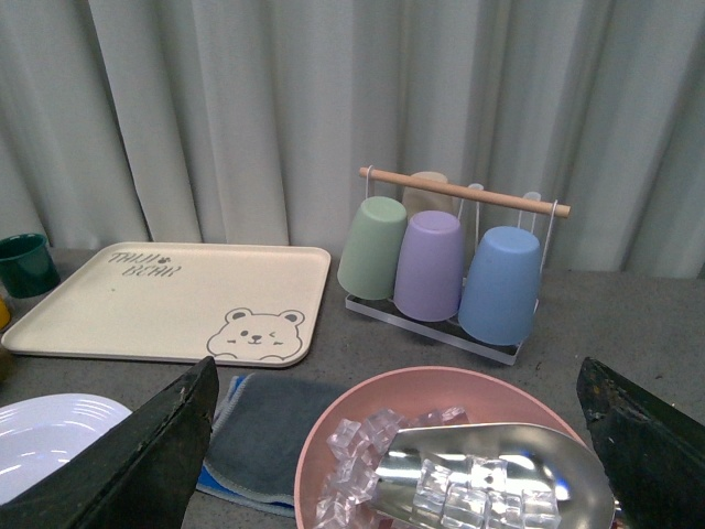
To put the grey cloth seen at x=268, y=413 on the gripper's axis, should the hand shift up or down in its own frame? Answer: down
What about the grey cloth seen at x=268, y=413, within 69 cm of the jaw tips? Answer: yes
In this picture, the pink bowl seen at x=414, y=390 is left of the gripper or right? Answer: right
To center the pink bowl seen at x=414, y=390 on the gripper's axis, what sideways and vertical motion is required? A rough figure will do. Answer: 0.04 m right / 0.20 m down
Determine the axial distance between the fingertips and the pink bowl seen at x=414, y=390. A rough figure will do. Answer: around 0.19 m
